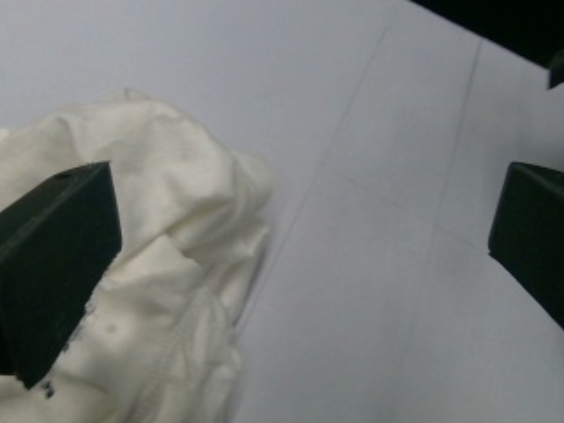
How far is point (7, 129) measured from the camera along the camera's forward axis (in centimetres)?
22.2

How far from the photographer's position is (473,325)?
242mm

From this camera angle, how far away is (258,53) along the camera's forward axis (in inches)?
12.01

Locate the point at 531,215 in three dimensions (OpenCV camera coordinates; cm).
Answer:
(5.2, 0.1, 7.9)

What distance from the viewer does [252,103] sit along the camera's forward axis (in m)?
0.280

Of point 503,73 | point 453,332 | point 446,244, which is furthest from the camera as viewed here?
point 503,73

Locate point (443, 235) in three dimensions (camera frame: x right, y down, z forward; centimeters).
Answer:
(11.3, 1.7, 26.9)

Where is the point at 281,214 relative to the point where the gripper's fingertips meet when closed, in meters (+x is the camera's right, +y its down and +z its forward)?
(-0.005, 0.006, 0.135)

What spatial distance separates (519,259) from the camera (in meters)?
0.083

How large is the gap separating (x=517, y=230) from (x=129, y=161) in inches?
5.58

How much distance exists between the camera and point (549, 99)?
0.376m

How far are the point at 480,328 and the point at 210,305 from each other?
17.3 cm

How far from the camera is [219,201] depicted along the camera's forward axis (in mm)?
158

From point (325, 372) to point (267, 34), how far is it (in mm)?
262

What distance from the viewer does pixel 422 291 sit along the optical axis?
0.244m

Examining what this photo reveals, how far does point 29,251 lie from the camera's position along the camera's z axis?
0.198ft

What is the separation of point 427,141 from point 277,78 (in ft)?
0.427

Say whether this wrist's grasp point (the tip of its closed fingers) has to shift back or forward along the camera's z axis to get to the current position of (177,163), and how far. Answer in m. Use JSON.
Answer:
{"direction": "forward", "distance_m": 0.054}

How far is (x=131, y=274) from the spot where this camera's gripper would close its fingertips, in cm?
8.1

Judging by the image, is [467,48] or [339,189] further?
[467,48]

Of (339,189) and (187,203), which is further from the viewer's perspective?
(339,189)

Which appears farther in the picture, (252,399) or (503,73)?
(503,73)

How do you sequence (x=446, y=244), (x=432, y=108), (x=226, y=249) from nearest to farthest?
(x=226, y=249) → (x=446, y=244) → (x=432, y=108)

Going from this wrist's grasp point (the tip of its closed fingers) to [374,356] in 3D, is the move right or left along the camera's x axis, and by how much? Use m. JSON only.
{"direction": "right", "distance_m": 0.048}

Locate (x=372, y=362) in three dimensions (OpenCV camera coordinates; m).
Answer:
(0.051, 0.085, 0.214)

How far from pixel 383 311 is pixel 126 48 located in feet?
0.828

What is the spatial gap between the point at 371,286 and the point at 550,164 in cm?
22.3
